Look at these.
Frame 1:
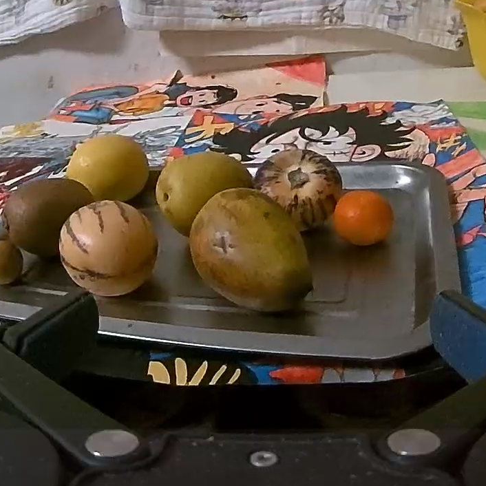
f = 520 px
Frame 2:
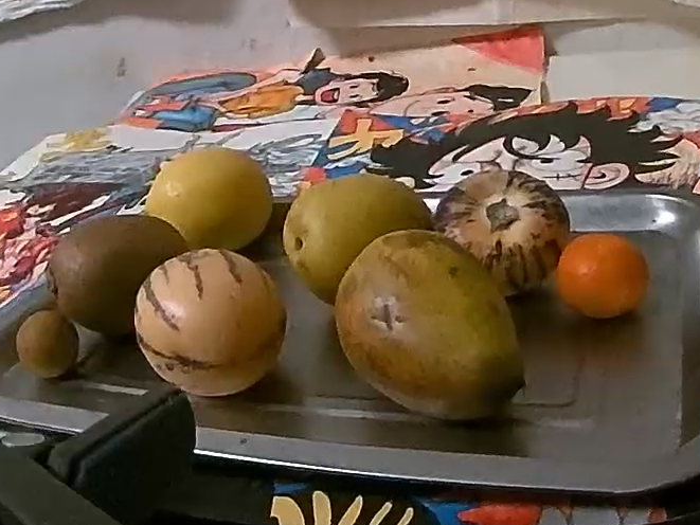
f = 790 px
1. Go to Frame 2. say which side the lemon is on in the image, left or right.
left
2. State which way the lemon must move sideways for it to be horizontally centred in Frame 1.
right
